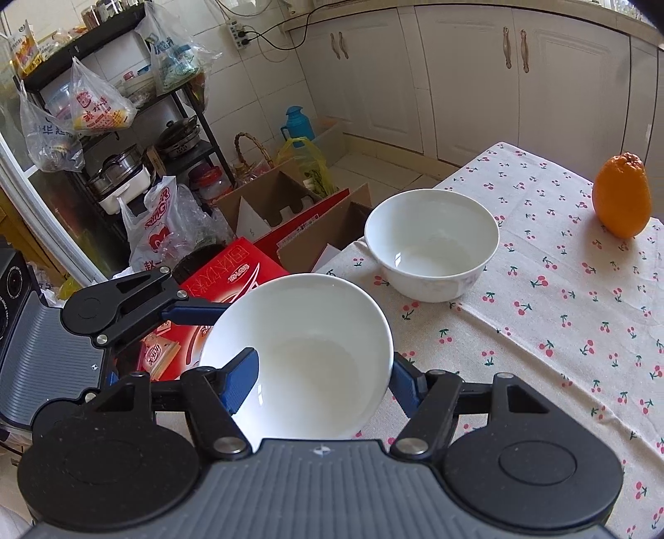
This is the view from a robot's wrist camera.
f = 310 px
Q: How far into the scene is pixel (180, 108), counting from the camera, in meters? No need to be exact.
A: Depth: 1.21 meters.
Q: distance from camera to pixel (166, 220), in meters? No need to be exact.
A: Around 1.01 meters.
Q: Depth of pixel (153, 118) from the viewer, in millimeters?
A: 1182 millimeters or so.
